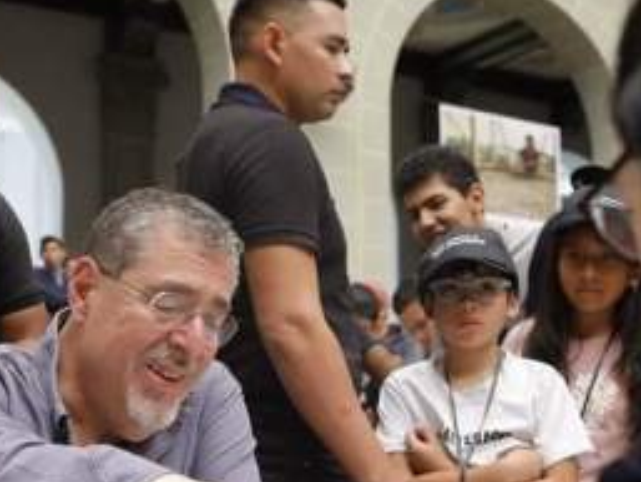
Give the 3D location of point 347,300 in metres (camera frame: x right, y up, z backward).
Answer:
(0.07, -0.14, -3.10)

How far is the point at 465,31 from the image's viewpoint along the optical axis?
48.5 ft

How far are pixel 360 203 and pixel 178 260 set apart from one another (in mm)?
6363

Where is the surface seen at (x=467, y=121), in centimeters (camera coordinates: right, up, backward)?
(94, 76, -836)

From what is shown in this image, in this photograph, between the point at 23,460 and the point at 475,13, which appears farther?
the point at 475,13

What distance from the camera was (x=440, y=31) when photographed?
14.8m

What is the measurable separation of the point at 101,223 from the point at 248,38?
3.64 feet

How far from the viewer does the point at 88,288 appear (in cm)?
218

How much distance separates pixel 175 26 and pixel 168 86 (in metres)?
0.66

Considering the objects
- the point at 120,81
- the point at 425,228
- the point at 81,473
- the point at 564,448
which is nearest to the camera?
the point at 81,473

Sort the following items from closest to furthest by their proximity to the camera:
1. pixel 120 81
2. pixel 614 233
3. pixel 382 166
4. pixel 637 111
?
pixel 637 111
pixel 614 233
pixel 382 166
pixel 120 81

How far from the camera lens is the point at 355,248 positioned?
8.48m

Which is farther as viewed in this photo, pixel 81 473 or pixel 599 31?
pixel 599 31

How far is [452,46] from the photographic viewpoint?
50.5 ft

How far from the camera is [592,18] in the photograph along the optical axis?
394 inches

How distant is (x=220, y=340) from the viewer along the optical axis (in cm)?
217

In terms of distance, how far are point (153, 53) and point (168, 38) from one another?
18.2 inches

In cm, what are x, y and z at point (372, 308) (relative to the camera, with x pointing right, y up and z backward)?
(29, -38, -725)

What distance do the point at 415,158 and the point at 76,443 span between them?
2.13 meters

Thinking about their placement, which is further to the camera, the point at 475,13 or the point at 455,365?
the point at 475,13

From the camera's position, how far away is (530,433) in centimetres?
303

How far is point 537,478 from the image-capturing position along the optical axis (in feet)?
9.68

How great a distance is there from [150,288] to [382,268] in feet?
21.6
